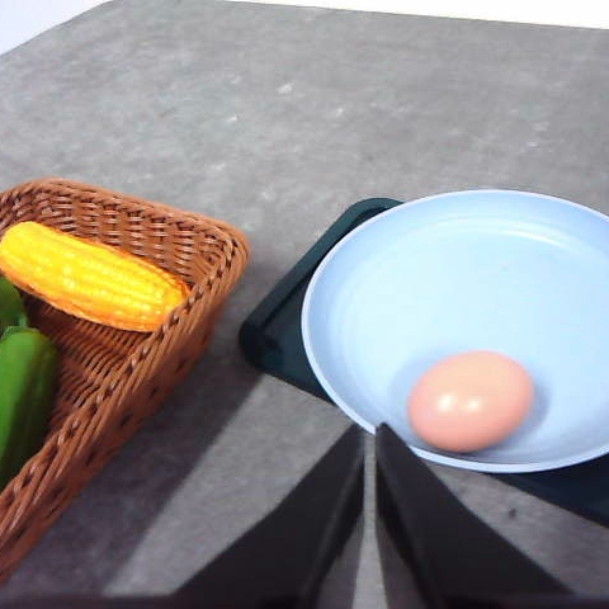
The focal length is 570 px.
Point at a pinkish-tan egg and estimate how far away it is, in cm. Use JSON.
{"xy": [470, 401], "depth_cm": 24.7}
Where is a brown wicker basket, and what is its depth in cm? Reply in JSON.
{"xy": [190, 240], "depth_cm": 33.4}
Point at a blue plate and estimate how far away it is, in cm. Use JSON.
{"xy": [522, 268], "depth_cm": 34.8}
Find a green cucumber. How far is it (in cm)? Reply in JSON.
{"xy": [9, 392], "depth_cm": 28.1}
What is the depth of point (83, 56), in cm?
69.3
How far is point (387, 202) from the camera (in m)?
0.414
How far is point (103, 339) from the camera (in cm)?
34.0
